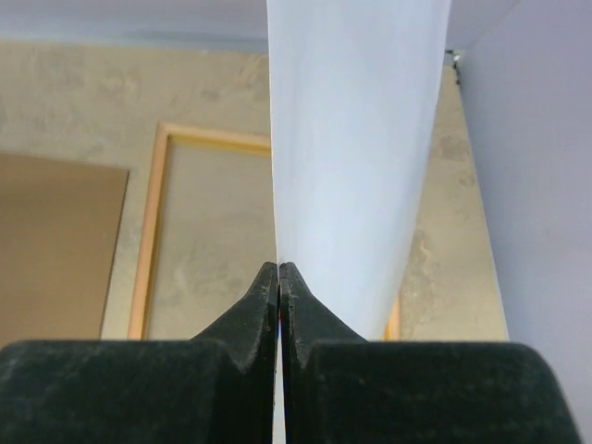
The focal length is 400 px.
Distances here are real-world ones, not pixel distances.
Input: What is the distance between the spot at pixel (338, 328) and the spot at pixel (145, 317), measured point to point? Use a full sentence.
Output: Measured point to point, the spot at pixel (338, 328) and the spot at pixel (145, 317) are 43.9 cm apart.
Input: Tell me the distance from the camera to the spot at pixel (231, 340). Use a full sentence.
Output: The camera sees the spot at pixel (231, 340) at a depth of 7.7 cm.
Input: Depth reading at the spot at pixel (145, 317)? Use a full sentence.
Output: Looking through the camera, the spot at pixel (145, 317) is about 47.1 cm away.
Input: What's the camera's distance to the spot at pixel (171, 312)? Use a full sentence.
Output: Along the camera's viewing axis, the spot at pixel (171, 312) is 48.0 cm out.
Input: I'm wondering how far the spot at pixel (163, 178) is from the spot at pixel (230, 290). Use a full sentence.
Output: Measured in 3D, the distance from the spot at pixel (230, 290) to the spot at pixel (163, 178) is 16.8 cm.
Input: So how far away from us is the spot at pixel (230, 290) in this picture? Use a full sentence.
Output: Judging by eye, the spot at pixel (230, 290) is 50.2 cm from the camera.
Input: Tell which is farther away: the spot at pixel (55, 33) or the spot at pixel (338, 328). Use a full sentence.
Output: Of the spot at pixel (55, 33) and the spot at pixel (338, 328), the camera is farther from the spot at pixel (55, 33).
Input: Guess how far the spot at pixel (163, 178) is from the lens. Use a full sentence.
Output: The z-distance from the camera to the spot at pixel (163, 178) is 51.1 cm.
